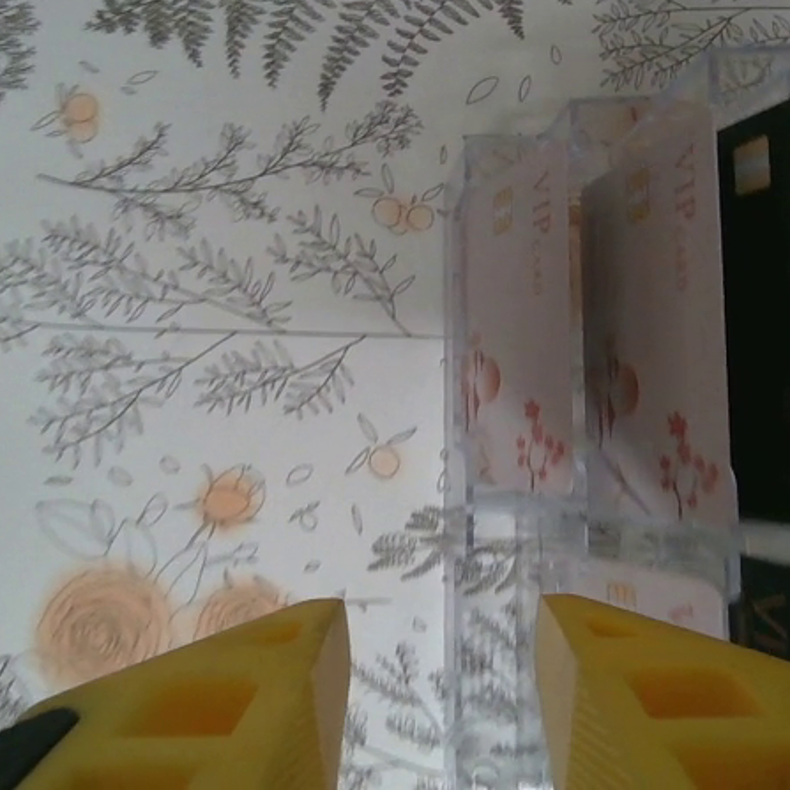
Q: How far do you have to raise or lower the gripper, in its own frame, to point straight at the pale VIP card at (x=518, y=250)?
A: up by 2.2 centimetres
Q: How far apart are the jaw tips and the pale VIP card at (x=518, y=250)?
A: 11.2 centimetres
